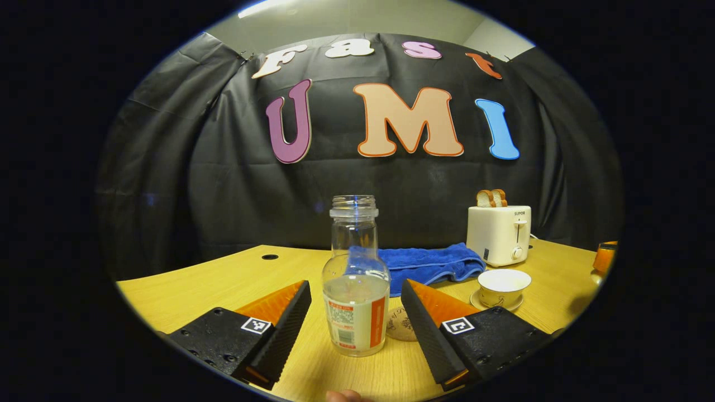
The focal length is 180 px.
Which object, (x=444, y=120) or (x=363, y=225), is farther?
(x=444, y=120)

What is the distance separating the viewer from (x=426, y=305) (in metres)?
0.097

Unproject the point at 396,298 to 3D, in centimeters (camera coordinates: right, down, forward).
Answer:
(7.5, 19.9, 28.2)

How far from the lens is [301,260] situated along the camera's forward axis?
0.519 meters

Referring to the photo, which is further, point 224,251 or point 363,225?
point 224,251

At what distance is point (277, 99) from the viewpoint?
54.2 centimetres

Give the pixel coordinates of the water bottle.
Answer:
[356, 278]

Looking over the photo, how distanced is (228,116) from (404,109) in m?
0.769

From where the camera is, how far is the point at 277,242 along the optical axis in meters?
0.646

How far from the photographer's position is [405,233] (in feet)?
1.904

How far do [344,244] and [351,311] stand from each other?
0.066m

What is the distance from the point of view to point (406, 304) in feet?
0.406

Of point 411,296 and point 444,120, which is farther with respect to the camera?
point 444,120

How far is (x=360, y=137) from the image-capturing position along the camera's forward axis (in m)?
0.549

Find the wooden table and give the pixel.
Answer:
(190, 285)

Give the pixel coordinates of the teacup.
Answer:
(501, 286)

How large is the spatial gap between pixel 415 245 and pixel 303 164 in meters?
0.505

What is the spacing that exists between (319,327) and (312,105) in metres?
0.726

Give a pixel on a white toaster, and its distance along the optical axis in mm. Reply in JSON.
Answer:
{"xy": [500, 234], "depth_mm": 329}

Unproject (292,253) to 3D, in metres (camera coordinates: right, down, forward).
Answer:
(-0.227, 0.201, 0.593)

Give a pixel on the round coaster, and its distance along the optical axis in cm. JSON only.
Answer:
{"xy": [400, 325], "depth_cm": 19.6}

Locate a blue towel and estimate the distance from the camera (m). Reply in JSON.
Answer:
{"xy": [427, 262], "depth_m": 0.356}

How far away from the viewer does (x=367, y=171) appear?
0.567 metres
